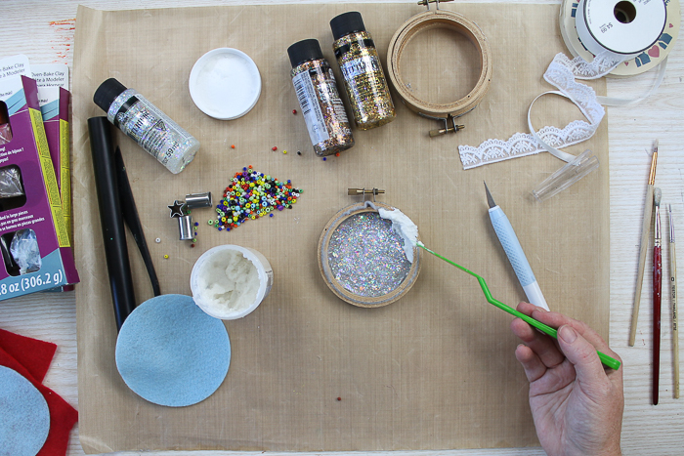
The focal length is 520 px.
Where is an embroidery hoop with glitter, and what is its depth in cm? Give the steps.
Location: (340, 284)
Edges: (332, 217), (389, 303)
Size in pixels = √((389 - 332)² + (303 - 217)²) = 103 px
Actual size ≈ 8.5 cm
Depth = focal length · actual size / size in pixels = 520 · 8.5 / 103 = 42.9 cm
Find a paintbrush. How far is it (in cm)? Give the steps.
Location: (657, 297)
Edges: (655, 404), (657, 187)
Size in pixels = √((657 - 655)² + (404 - 187)²) = 217 px
Actual size ≈ 18.7 cm
Depth = focal length · actual size / size in pixels = 520 · 18.7 / 217 = 44.8 cm
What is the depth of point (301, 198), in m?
0.447
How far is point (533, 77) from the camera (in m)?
0.449
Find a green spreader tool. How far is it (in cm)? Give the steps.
Location: (514, 311)
Edges: (416, 243), (618, 368)
Size in pixels = √((618 - 416)² + (368 - 243)²) = 238 px
Actual size ≈ 17.3 cm
Depth = focal length · actual size / size in pixels = 520 · 17.3 / 238 = 37.8 cm
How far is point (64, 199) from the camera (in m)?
0.449
